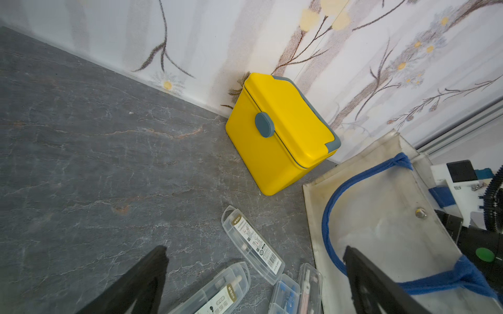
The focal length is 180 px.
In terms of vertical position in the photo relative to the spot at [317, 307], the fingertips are further up.
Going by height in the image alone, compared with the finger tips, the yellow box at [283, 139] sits higher.
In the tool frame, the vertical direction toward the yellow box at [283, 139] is down.
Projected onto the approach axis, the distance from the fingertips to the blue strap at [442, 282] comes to 4.5 cm.
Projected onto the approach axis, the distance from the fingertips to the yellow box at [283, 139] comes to 22.6 cm.
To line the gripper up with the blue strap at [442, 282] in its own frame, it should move 19.7 cm to the right and 10.8 cm down.
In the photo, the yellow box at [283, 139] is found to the right of the gripper.
